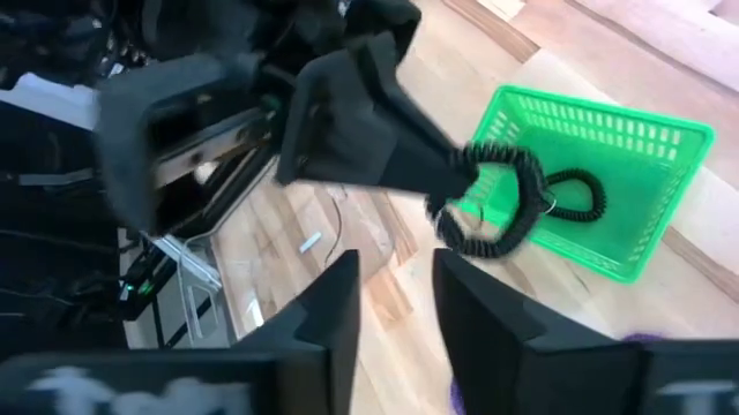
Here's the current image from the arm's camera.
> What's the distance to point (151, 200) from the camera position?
Around 10.8 centimeters
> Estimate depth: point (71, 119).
Around 300.9 centimeters
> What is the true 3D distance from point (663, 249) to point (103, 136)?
Around 34.6 centimeters
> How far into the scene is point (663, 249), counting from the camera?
Around 27.8 centimeters
